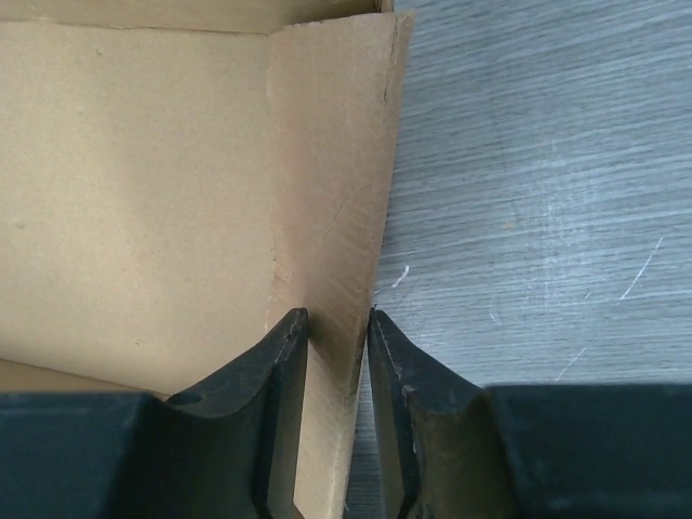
What's the sideways correction so the jaws line up with the box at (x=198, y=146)? No need to be exact.
Answer: 6 centimetres to the left
